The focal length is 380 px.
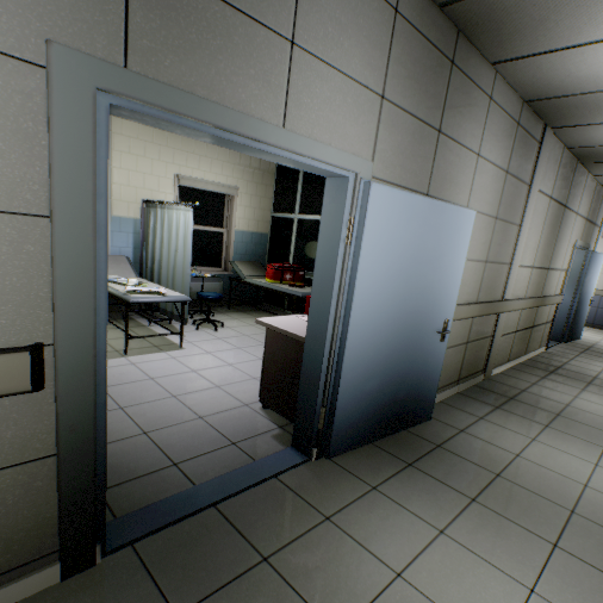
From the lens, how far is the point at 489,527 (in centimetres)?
238

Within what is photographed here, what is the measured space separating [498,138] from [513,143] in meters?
0.41

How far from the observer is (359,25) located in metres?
2.30

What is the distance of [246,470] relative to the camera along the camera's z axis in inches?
102

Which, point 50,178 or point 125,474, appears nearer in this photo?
point 50,178

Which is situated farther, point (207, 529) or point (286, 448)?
point (286, 448)

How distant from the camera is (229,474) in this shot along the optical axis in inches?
99.3

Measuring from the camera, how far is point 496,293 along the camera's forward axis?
16.3 ft

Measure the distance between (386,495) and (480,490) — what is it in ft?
2.51

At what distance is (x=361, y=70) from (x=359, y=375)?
2.01 metres

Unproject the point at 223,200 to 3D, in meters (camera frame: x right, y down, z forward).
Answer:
(-1.58, -2.00, 7.80)

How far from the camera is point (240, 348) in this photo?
5379 millimetres

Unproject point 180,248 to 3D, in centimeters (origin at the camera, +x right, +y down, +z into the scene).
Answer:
(-175, -74, 551)

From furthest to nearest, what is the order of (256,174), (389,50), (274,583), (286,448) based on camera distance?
1. (256,174)
2. (286,448)
3. (389,50)
4. (274,583)

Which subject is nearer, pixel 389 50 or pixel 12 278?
pixel 12 278

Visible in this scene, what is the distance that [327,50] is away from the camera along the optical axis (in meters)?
2.17

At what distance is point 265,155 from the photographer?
2.13 meters

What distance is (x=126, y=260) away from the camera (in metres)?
6.14

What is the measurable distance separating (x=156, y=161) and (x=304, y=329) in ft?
15.8

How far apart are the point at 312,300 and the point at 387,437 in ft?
5.03

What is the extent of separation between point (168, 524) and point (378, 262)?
2.11m

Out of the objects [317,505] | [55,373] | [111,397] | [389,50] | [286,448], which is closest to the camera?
[55,373]

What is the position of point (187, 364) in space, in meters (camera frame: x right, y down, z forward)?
(-1.37, 0.77, 4.53)
